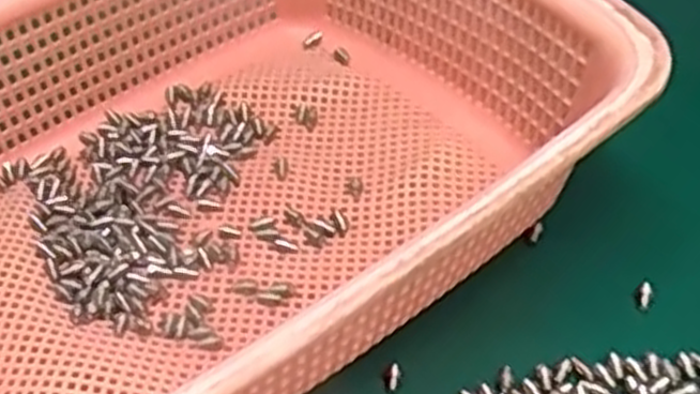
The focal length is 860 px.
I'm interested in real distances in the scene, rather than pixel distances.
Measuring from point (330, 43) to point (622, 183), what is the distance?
151 millimetres

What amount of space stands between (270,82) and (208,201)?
80 mm

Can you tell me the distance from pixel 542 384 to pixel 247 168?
154 millimetres

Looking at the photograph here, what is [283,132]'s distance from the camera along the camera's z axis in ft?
1.298

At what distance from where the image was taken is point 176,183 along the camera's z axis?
0.372 meters

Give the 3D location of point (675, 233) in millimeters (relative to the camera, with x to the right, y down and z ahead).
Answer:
(126, 15, 360)

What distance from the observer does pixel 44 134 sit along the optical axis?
38.3 cm

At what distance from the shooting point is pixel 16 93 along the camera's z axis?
367mm

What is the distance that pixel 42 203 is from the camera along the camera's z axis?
1.179ft

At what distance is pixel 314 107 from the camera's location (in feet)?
1.330

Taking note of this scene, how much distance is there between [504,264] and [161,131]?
16.5 centimetres

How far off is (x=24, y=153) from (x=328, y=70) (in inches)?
5.87

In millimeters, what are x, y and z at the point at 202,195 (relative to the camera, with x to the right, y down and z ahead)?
(-64, -1, 367)

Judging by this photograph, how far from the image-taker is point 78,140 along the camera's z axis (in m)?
0.385

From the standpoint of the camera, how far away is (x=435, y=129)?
0.395 m

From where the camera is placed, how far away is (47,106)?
38.0 cm

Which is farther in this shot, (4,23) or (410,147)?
(410,147)

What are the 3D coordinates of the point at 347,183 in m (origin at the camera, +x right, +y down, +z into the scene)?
(-0.003, -0.005, 0.374)

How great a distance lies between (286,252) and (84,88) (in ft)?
0.420
